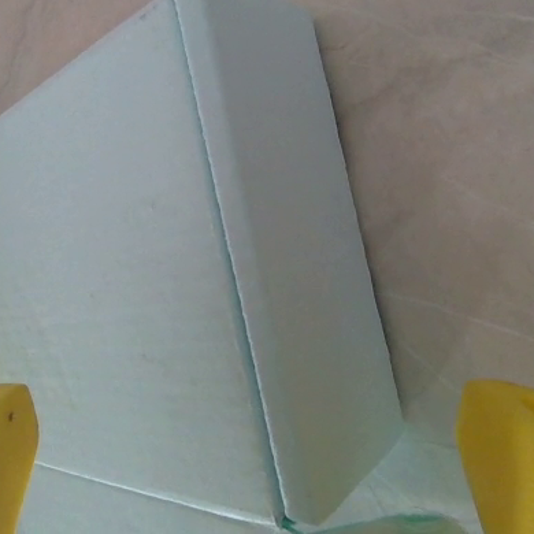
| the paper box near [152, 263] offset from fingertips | 1.9 centimeters to the left, 1.1 centimeters up, 2.9 centimeters forward |
